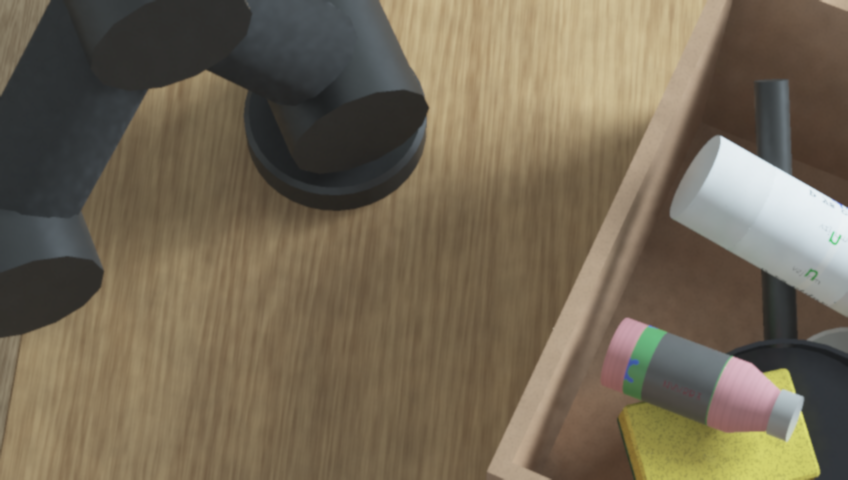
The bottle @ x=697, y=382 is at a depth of 1.34 meters.
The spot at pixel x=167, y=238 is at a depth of 1.59 meters.
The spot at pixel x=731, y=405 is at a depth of 1.33 meters.
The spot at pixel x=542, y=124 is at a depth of 1.63 meters.
